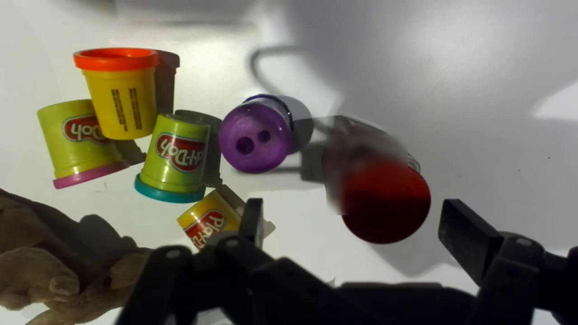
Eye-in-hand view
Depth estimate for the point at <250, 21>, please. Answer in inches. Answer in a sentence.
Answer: Measured from the camera, the point at <250, 21> is 9.3 in away.
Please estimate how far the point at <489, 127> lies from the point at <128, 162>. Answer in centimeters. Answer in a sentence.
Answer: The straight-line distance between the point at <489, 127> and the point at <128, 162> is 28.1 cm.
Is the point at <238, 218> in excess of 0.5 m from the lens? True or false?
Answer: False
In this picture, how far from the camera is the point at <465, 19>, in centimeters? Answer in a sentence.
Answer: The point at <465, 19> is at a depth of 23.1 cm.
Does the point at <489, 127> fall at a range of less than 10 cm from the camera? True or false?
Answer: False
